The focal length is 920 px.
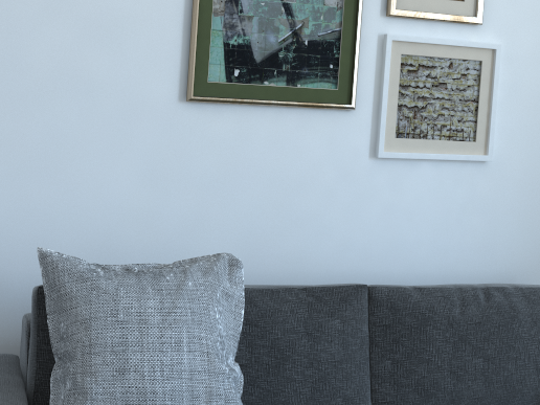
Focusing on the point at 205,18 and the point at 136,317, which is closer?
the point at 136,317

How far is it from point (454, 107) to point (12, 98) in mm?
1447

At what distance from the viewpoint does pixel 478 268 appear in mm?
3230

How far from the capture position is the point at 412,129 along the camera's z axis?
3.07 meters

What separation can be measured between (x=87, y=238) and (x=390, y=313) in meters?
0.93

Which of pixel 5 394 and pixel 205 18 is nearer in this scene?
pixel 5 394

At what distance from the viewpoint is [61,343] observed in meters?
2.24

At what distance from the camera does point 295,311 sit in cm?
262

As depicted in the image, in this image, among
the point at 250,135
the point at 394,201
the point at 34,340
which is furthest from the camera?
the point at 394,201

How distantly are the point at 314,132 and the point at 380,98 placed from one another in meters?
0.25

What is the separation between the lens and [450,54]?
3.07 meters

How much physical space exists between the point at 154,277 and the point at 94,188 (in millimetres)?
553

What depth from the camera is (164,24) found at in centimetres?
276

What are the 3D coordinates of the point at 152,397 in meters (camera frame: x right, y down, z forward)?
(-0.27, 0.44, 2.17)

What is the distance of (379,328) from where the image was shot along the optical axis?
271 centimetres

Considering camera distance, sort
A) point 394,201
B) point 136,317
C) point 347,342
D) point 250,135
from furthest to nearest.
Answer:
point 394,201
point 250,135
point 347,342
point 136,317

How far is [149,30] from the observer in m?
2.75

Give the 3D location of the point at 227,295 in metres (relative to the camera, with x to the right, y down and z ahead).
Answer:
(-0.11, 0.24, 2.41)

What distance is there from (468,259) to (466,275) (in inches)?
2.3

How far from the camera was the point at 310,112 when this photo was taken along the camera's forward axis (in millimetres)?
2952

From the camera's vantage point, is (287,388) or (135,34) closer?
(287,388)

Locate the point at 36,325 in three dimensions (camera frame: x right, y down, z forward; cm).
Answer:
(-60, 32, 242)

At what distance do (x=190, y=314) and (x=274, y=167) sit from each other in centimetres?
79
